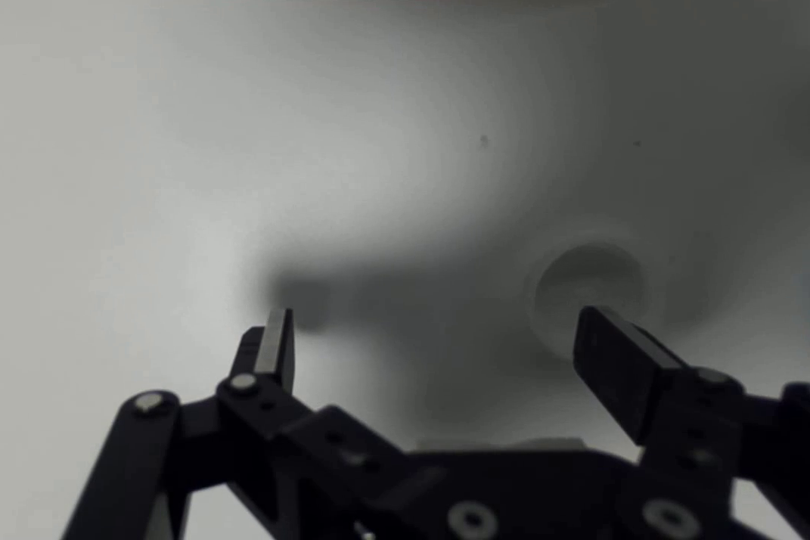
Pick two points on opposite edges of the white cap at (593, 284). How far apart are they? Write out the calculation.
Real size: about 4.2 cm
Edge pixels: (527, 309), (656, 261)
Size in the image = sqrt((656 - 527)^2 + (309 - 261)^2) = 138 px
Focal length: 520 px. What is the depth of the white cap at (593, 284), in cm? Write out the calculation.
Depth = focal length * real size / size in the image = 520 * 4.2 / 138 = 15.8 cm
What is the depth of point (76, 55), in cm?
16.2
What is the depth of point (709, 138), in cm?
15.3
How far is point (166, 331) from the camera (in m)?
0.181
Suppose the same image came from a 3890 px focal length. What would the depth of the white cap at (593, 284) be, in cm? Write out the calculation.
Depth = focal length * real size / size in the image = 3890 * 4.2 / 138 = 118.4 cm
